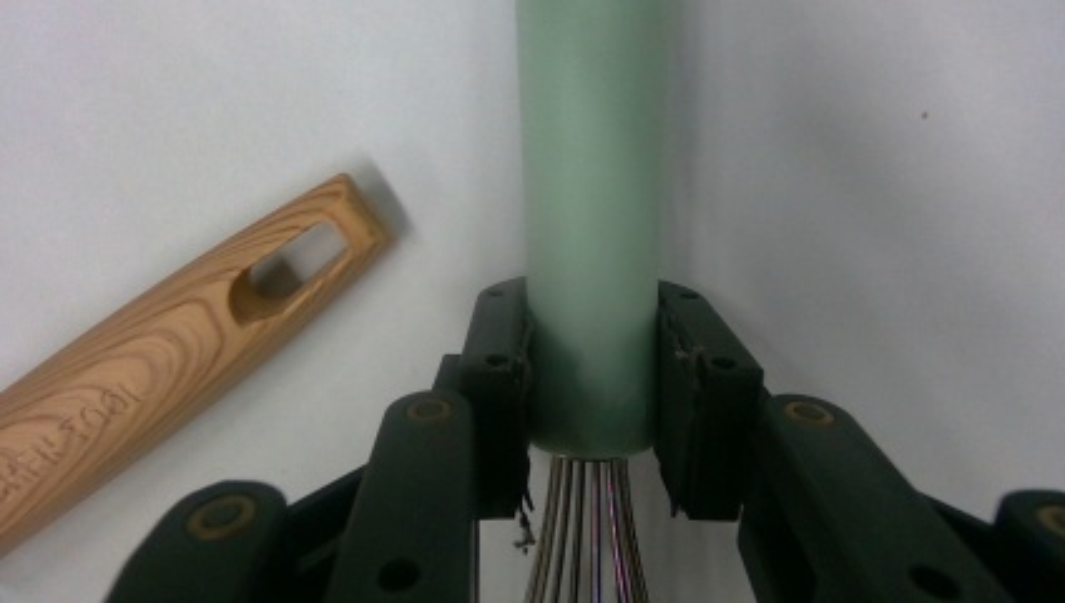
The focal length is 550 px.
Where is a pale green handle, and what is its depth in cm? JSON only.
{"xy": [589, 41], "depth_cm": 7.2}
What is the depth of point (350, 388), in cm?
11.4
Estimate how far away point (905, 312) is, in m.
0.110
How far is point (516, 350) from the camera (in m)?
0.078
